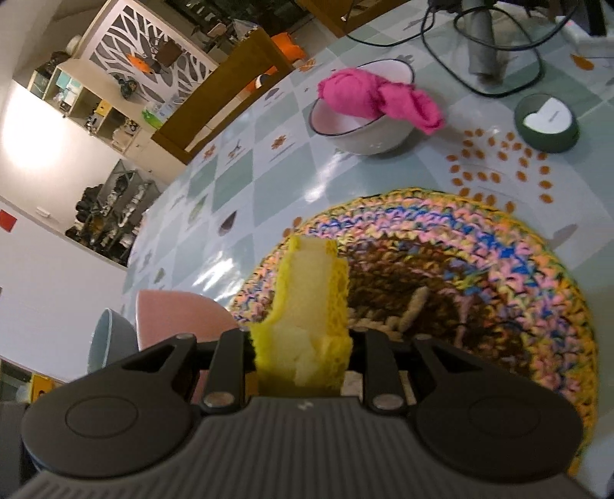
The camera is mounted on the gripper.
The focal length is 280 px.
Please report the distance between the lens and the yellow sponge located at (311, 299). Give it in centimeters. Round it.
8
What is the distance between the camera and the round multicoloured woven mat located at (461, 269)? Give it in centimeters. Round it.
17
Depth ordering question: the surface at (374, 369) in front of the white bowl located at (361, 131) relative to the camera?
yes
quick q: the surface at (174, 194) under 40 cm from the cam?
no
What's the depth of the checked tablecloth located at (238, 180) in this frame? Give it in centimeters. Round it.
44
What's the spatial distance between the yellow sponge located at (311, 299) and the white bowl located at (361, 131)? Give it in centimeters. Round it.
18
